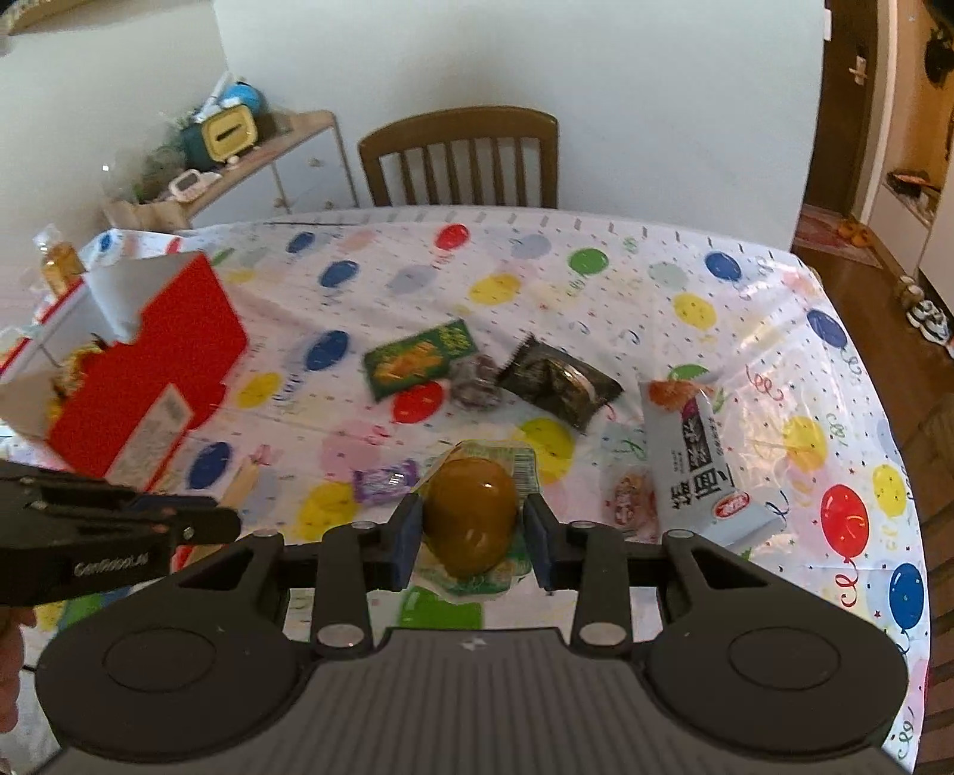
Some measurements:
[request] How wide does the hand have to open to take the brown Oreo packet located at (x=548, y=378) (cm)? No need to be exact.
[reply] 4
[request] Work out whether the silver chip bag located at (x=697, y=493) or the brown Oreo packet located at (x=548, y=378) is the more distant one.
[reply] brown Oreo packet
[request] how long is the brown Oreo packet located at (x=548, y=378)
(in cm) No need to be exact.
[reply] 7
